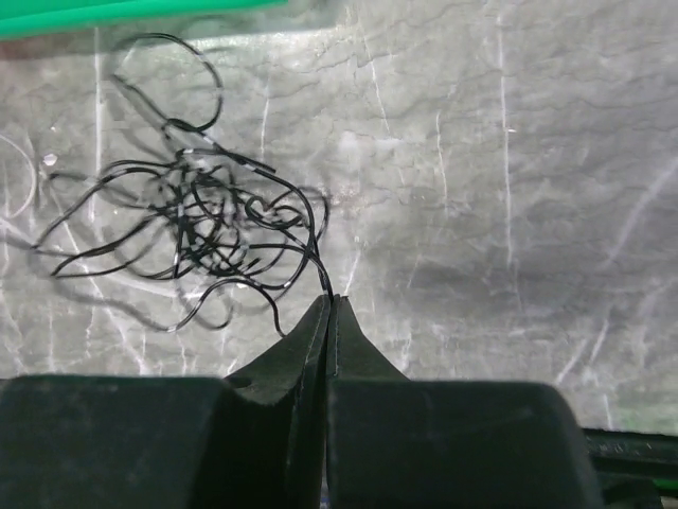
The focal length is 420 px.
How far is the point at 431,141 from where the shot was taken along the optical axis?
0.153 meters

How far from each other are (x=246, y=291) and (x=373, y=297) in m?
0.061

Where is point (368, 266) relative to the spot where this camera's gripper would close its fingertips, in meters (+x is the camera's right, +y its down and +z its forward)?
(0.014, -0.013, 0.028)

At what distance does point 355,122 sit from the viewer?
0.156 meters

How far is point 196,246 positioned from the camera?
19.4cm

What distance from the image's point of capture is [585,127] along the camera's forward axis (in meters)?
0.140

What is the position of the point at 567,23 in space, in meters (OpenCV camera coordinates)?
(0.069, -0.072, 0.130)

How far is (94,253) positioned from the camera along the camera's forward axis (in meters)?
0.209

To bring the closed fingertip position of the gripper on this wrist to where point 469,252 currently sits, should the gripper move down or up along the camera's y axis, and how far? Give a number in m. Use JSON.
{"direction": "up", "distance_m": 0.018}

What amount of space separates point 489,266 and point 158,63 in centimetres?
15.5

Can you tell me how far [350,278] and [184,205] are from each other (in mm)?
81

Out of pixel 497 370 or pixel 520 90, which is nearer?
pixel 520 90

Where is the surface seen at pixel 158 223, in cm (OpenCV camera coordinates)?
(-8.8, -1.4, 19.3)

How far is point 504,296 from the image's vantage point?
0.169 m

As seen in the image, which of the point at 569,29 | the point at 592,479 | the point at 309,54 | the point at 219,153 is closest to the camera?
the point at 592,479

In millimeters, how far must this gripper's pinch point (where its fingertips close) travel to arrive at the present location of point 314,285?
39

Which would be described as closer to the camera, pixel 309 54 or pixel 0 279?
pixel 309 54

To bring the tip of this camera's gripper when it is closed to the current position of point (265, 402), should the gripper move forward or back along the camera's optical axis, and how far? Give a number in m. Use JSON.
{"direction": "back", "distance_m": 0.107}

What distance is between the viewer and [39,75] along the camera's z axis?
17.9 cm

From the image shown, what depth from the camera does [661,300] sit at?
0.156 metres

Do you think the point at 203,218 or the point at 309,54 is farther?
the point at 203,218

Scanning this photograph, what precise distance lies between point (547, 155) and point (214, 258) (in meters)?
0.145

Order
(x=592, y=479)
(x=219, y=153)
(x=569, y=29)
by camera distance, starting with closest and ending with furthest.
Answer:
(x=592, y=479)
(x=569, y=29)
(x=219, y=153)

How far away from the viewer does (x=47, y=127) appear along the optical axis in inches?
7.39

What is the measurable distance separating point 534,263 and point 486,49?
8.0 centimetres

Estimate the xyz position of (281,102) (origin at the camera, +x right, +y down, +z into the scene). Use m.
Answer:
(-0.026, -0.058, 0.160)

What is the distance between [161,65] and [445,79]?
0.365 feet
